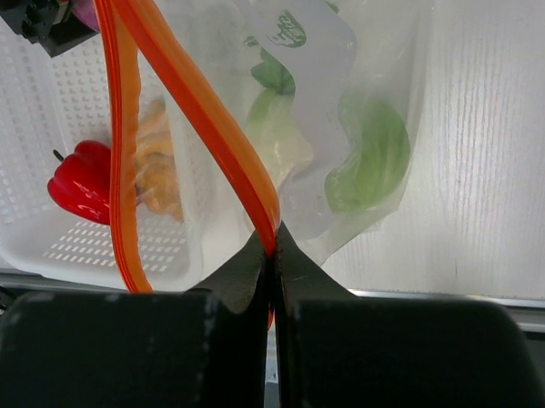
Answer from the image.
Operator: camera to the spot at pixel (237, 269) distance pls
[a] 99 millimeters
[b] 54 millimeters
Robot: [a] 99 millimeters
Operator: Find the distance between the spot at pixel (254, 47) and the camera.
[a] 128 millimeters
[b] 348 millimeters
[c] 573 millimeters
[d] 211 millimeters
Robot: [b] 348 millimeters
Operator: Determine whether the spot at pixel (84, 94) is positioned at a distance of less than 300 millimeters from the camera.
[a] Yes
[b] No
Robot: [b] No
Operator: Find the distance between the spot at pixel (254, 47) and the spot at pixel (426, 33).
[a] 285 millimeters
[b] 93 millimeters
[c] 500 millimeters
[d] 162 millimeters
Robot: [d] 162 millimeters
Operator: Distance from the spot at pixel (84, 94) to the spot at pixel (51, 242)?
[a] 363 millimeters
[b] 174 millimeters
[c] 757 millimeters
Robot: [b] 174 millimeters
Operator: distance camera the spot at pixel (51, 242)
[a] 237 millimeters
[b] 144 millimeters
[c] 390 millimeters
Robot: [c] 390 millimeters
